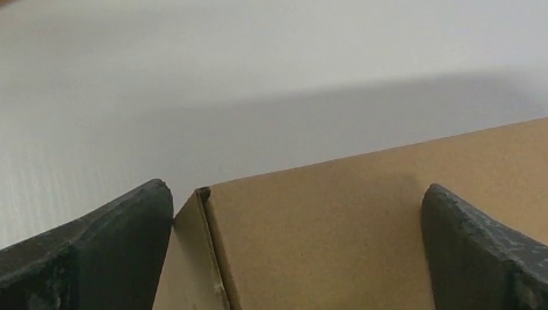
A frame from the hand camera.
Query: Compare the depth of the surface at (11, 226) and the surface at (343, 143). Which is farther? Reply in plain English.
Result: Of the surface at (11, 226) and the surface at (343, 143), the camera is farther from the surface at (343, 143).
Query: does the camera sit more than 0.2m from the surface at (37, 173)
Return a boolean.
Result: true
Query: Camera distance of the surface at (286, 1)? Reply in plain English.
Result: In this image, the depth of the surface at (286, 1) is roughly 0.392m.
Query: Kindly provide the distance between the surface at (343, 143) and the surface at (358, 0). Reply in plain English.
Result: The real-world distance between the surface at (343, 143) and the surface at (358, 0) is approximately 0.138m.
